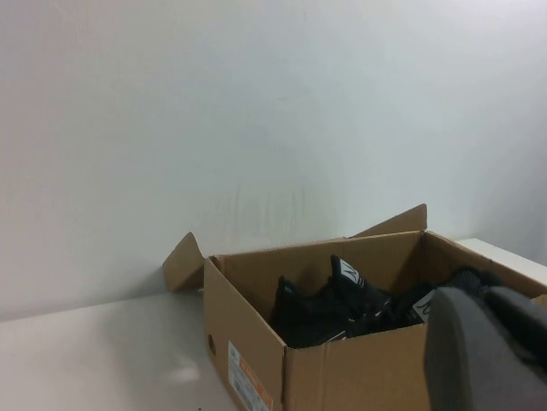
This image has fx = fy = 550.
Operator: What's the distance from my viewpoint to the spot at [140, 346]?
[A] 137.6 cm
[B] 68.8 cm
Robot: [B]
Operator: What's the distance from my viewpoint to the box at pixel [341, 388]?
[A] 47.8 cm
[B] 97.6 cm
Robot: [A]
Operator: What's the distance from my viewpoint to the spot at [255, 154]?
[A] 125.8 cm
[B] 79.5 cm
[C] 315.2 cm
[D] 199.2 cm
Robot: [B]
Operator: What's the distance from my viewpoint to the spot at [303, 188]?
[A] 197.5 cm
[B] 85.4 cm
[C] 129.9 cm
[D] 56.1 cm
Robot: [B]
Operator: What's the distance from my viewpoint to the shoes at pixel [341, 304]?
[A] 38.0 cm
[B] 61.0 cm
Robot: [B]
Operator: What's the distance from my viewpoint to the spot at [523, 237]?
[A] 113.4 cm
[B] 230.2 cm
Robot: [A]
